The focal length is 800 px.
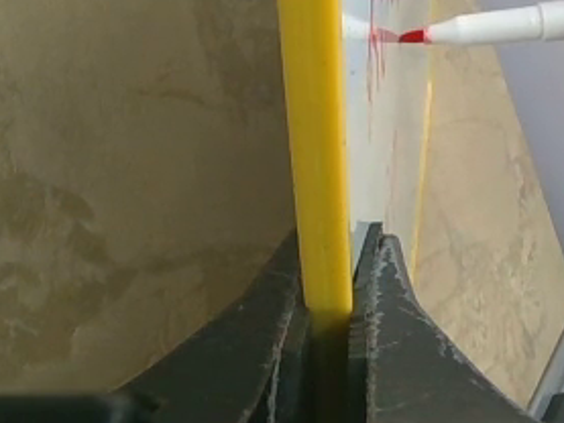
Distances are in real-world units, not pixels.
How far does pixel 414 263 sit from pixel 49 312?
218 millimetres

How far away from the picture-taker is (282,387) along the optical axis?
0.313ft

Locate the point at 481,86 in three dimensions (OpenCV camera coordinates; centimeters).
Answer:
(15.0, -9.4, 58.2)

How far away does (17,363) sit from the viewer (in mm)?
213

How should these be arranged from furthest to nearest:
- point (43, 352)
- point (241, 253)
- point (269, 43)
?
point (269, 43)
point (241, 253)
point (43, 352)

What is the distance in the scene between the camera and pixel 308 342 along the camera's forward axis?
108mm

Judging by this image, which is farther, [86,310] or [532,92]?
[532,92]

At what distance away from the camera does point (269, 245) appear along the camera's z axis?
31.2 cm

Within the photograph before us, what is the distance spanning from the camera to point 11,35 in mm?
233

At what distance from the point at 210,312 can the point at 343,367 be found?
0.17 m

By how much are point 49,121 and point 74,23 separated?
0.04m

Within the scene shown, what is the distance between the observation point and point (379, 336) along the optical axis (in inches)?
4.03

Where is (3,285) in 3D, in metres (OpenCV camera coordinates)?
(-0.070, 0.018, 0.215)

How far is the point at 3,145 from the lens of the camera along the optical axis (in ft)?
0.73

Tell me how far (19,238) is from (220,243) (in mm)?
83

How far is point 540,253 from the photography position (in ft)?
1.97

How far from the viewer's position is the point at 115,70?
0.26 m

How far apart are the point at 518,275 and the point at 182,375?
0.49m

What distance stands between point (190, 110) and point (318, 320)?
19.3cm

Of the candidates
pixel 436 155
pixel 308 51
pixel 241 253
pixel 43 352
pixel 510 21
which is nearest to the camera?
pixel 308 51

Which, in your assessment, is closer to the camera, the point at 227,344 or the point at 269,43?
the point at 227,344

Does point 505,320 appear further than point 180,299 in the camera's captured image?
Yes

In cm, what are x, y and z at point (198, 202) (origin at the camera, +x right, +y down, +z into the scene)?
(-2.8, -0.4, 28.3)
